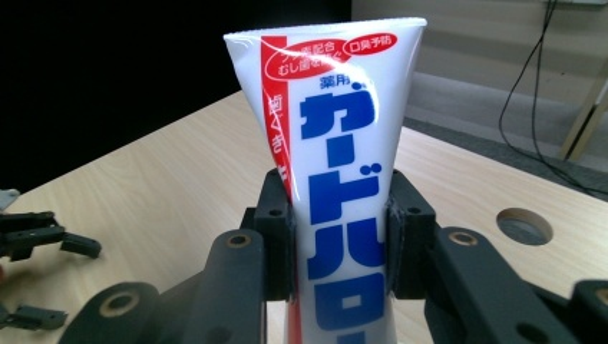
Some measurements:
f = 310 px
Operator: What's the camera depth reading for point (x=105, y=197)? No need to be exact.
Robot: 456 mm.
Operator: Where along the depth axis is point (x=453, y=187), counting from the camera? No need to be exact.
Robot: 363 mm.
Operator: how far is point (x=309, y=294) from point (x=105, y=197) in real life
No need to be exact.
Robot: 472 mm.
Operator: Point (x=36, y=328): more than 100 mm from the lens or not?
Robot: Yes.
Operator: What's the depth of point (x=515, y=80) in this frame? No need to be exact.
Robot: 1102 mm.
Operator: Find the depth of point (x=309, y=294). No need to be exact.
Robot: 87 mm.
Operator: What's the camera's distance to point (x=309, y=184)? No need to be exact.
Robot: 83 mm.
